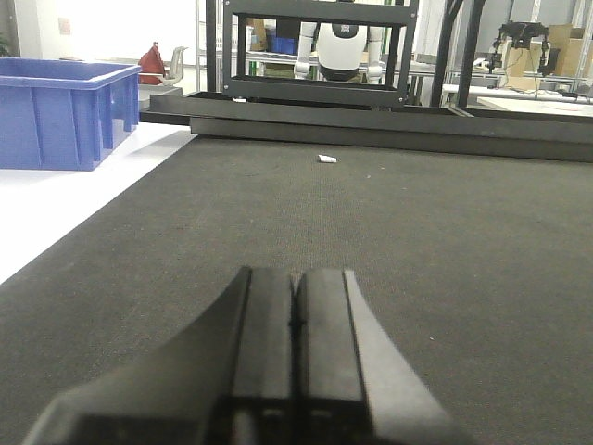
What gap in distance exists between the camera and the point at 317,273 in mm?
108

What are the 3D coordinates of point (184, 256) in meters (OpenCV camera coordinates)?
(-0.103, 0.056, 0.468)

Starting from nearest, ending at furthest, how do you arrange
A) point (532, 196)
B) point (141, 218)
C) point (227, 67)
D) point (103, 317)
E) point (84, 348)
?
1. point (84, 348)
2. point (103, 317)
3. point (141, 218)
4. point (532, 196)
5. point (227, 67)

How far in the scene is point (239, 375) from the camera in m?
0.07

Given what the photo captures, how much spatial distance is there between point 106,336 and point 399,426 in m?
0.32

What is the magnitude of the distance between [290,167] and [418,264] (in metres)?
0.38

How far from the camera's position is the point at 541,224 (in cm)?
61.7

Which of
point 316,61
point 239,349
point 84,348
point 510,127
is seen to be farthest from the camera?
point 316,61

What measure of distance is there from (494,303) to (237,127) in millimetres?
705

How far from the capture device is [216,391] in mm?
66

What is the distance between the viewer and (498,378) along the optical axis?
0.32 meters

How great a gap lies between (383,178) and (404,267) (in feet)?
1.08

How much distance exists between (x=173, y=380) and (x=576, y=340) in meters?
0.40

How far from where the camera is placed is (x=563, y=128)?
0.95m

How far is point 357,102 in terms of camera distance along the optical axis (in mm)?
1624

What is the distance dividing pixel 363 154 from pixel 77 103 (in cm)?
53.9

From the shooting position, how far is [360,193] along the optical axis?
0.69 m

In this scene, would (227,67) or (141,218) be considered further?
(227,67)

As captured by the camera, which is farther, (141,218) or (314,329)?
(141,218)

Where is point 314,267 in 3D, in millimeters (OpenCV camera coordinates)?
(29, 66, 461)

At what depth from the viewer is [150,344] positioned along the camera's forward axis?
333mm

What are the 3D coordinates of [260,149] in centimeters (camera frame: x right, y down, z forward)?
(-5.1, -10.7, 93.5)

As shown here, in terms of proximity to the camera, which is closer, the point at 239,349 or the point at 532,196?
the point at 239,349
